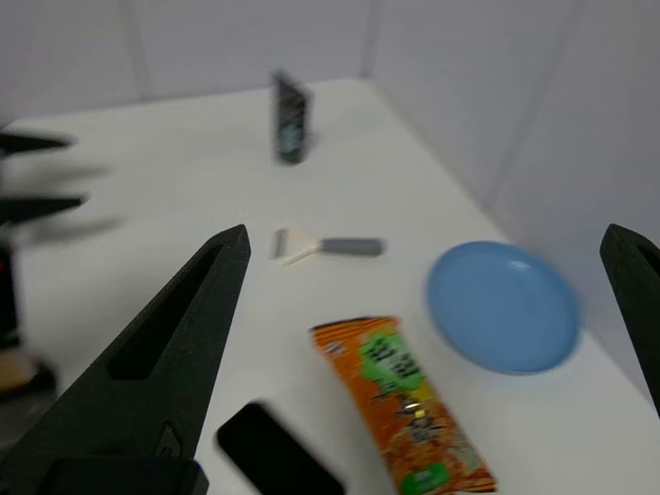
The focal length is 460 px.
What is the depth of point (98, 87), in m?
0.695
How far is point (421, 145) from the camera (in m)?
0.814
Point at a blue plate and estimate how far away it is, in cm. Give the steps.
Location: (502, 301)
Edges: (430, 273), (575, 343)
Size in pixels = √((575 − 430)² + (343 − 273)²) = 161 px
True size ≈ 20.0 cm
Distance from the camera = focal length × true size ÷ size in pixels = 460 × 20.0 ÷ 161 = 57.1 cm
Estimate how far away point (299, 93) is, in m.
0.616
